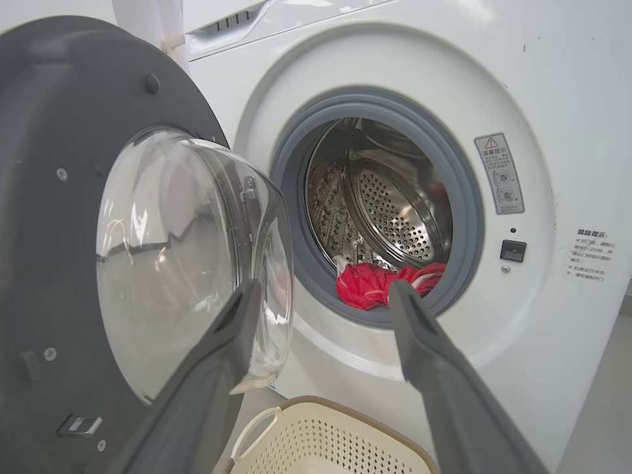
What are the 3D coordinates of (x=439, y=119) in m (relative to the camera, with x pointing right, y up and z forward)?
(0.128, 0.123, 0.334)

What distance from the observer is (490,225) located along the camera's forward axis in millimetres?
340

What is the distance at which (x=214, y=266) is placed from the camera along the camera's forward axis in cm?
28.1

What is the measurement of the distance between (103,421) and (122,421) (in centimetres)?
1.8

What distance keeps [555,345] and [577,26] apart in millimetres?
286

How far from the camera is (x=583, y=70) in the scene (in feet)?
0.788

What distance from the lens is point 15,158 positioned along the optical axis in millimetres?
156

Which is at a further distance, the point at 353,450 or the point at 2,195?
the point at 353,450

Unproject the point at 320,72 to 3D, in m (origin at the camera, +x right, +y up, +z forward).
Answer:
(0.005, 0.204, 0.394)

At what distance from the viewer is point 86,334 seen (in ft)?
0.614

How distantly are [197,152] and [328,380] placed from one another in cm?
46.4

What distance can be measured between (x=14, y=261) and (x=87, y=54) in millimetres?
145

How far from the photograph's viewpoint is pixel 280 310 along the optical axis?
36.8cm

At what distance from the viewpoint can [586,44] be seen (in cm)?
23.4

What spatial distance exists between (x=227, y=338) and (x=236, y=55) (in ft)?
1.582

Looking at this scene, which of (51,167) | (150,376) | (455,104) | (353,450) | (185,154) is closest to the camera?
(51,167)

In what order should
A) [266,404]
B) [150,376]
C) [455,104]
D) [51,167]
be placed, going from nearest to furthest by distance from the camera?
[51,167], [150,376], [455,104], [266,404]

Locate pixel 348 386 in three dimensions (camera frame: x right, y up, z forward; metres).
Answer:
(0.054, -0.255, 0.549)

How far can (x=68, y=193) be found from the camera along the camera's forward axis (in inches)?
7.17

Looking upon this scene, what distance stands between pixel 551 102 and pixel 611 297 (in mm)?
179

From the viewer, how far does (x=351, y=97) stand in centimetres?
37.9

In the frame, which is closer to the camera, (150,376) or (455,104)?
(150,376)
